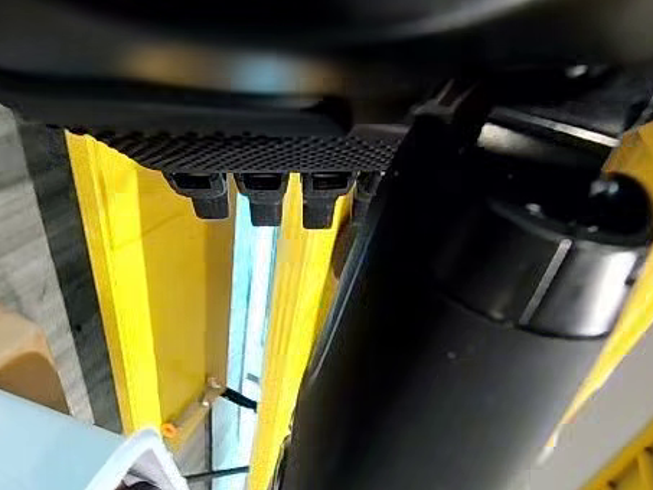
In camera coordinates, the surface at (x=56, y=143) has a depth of 88.9 centimetres.
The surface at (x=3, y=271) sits 86.7 centimetres from the camera.
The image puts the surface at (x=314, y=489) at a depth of 7.4 centimetres.
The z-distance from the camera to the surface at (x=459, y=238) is 5.2 centimetres.
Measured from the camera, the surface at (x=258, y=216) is 18.4 centimetres away.
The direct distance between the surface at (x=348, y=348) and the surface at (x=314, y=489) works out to 2.9 centimetres.
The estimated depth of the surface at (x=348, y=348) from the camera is 6.4 centimetres.
